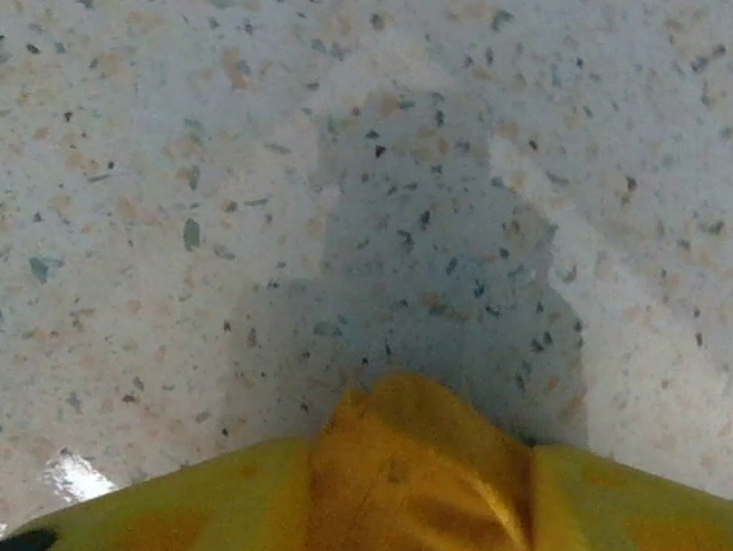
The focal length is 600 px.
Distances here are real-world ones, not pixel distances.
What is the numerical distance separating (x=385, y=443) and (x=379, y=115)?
0.169 feet

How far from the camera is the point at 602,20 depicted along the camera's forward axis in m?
0.092

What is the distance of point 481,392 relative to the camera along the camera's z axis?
10.4cm

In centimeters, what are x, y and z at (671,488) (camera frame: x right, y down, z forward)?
(3.8, 2.6, 7.3)

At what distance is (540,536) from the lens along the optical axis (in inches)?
3.44

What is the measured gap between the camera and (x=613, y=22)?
91 millimetres

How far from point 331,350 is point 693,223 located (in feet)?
0.212

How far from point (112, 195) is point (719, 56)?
0.101 meters

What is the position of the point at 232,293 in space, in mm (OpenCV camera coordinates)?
(-22, 3, 103)

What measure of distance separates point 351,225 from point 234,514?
0.048 meters

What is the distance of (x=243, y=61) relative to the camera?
9.6cm

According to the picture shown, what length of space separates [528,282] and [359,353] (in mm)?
31

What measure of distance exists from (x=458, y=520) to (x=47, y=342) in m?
0.074

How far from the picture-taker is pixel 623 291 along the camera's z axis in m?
0.099

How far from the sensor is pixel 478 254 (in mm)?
99

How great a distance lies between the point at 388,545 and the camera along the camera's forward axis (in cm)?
9.5

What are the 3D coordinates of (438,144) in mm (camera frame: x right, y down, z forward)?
(12, -21, 97)

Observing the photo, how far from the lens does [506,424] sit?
0.105 metres
